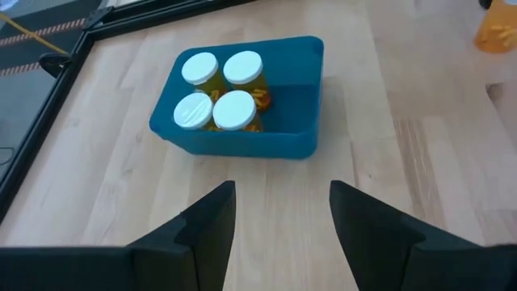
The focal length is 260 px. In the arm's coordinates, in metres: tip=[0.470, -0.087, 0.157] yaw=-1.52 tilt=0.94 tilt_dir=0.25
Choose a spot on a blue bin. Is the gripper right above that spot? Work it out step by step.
Blue bin: at (242, 141)
Going straight down, the gripper lands at: (316, 258)
Gap right in the picture ≈ -0.057 m
Gap up in the picture ≈ 0.103 m
Picture right, in the arm's axes = (cos(yaw), sin(yaw)) = (cos(-1.52), sin(-1.52)) = (0.051, -0.999)
Picture up, in the arm's axes = (-sin(yaw), cos(yaw)) = (0.999, 0.051)
Move = gap right · picture right + gap up · picture up = -0.057 · (0.051, -0.999) + 0.103 · (0.999, 0.051) = (0.100, 0.062) m
Goal = tip + move = (0.470, -0.087) + (0.100, 0.062) = (0.570, -0.025) m
Distance to move = √(0.100² + 0.062²) = 0.118 m
Lined up (within 0.02 m)? 0.118 ≥ 0.02, so no
